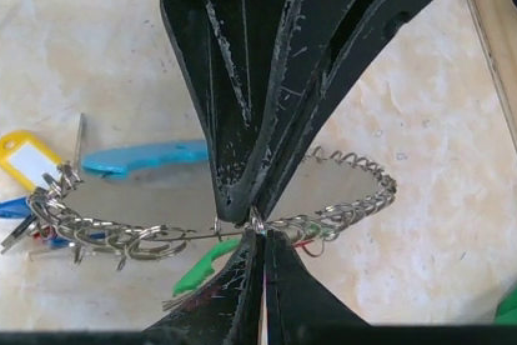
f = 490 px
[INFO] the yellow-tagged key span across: 1.1in
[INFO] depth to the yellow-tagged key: 9.9in
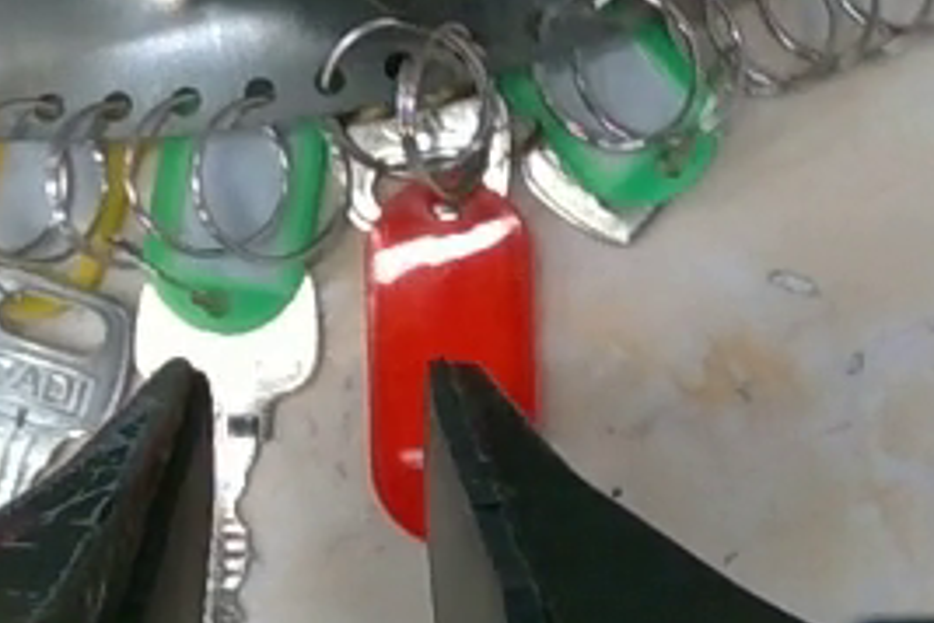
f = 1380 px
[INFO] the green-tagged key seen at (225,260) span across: 0.9in
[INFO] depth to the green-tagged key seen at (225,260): 7.4in
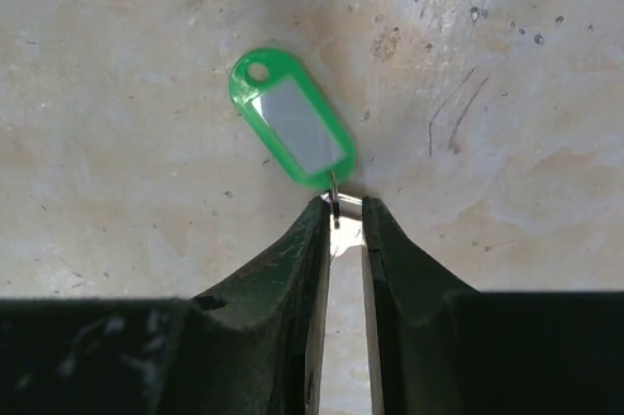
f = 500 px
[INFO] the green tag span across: 0.9in
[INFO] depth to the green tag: 5.6in
